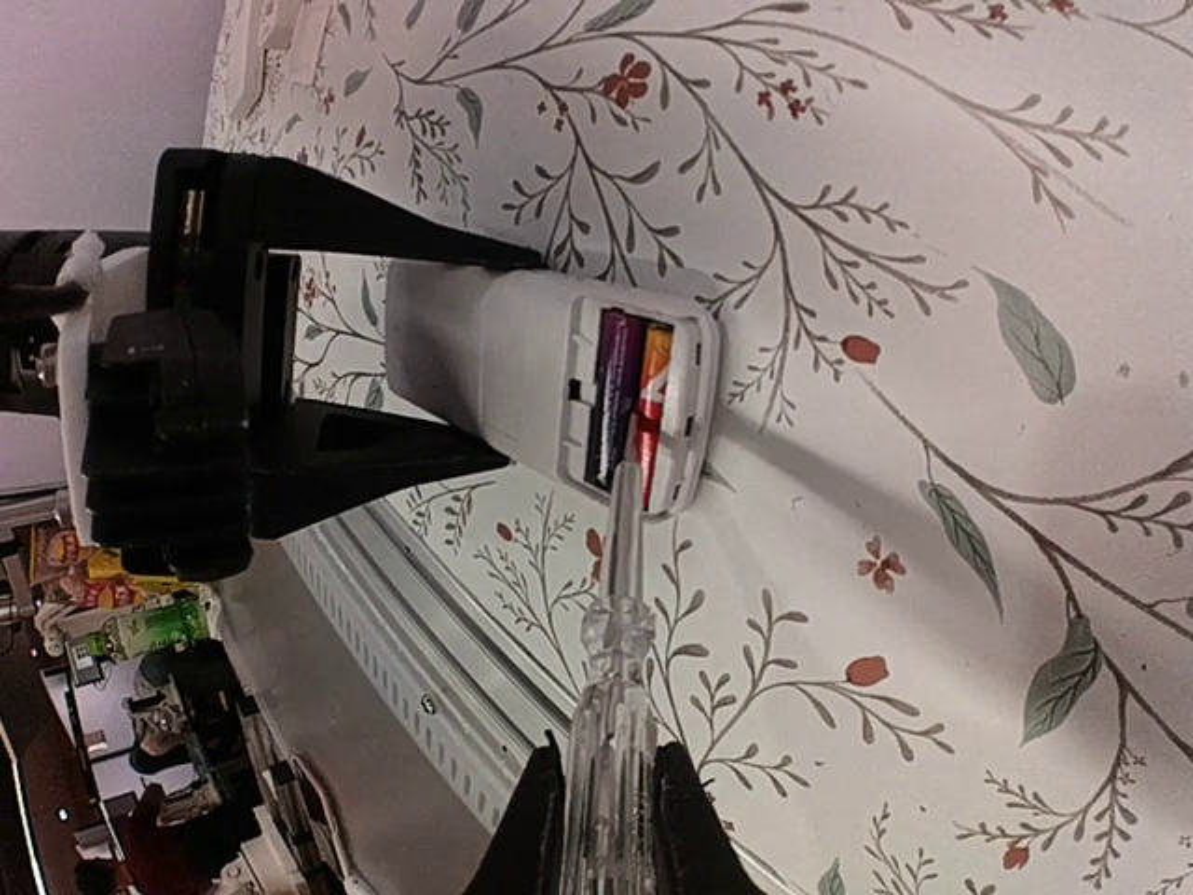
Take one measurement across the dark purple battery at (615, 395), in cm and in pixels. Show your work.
Actual span ≈ 4.2 cm
Endpoints: (605, 489), (625, 313)
Span in the image = √((625 − 605)² + (489 − 313)²) = 177 px
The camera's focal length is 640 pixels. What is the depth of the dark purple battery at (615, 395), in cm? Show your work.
Depth = focal length × actual span / span in the image = 640 × 4.2 / 177 = 15.2 cm
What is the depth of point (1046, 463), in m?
0.10
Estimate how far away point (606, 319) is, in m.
0.14
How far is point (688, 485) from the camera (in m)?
0.15
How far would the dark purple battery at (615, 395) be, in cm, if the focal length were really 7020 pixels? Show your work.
Depth = focal length × actual span / span in the image = 7020 × 4.2 / 177 = 166.6 cm
